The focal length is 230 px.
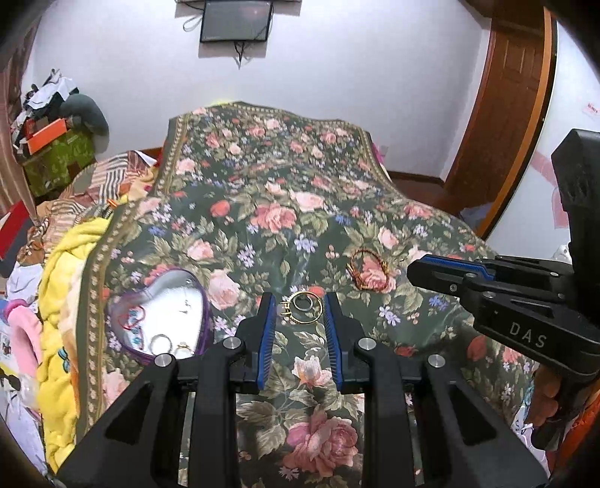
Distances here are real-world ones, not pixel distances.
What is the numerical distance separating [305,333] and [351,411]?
9.1cm

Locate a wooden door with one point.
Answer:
(503, 112)

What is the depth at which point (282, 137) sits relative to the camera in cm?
70.0

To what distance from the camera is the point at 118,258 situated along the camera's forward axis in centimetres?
22.6

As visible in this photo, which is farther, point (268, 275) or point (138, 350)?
point (268, 275)

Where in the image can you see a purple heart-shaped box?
(129,349)

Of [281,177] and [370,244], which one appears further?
[281,177]

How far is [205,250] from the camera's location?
0.27 metres

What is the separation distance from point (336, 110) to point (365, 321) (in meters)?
1.59

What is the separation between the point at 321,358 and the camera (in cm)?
19.6

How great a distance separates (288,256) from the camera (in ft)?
0.91

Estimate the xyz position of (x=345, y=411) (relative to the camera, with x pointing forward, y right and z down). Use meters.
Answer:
(0.155, 0.039, 0.145)

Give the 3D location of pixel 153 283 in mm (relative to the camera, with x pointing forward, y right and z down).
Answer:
(189, -144, 40)

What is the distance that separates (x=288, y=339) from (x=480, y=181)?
2.08m

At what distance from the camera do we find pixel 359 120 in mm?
1531

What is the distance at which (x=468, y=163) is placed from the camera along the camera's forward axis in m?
1.60

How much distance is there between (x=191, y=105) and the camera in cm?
117.0

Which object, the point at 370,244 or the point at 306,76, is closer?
the point at 370,244

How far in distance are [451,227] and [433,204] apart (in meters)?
1.71
